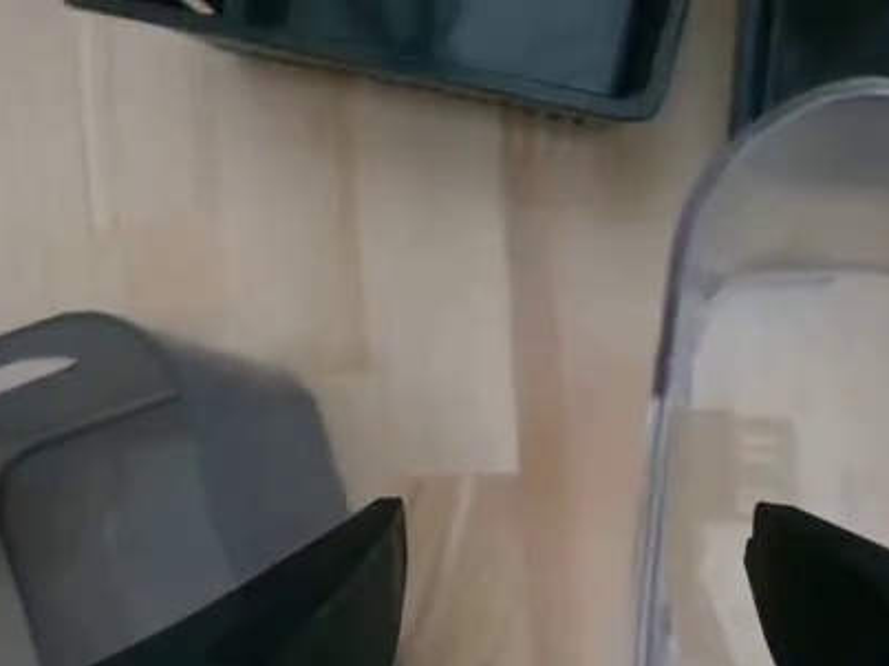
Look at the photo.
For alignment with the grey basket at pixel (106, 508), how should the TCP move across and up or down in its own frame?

5.8 in to the left; 2.3 in down.

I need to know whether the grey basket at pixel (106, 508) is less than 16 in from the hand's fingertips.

Yes.

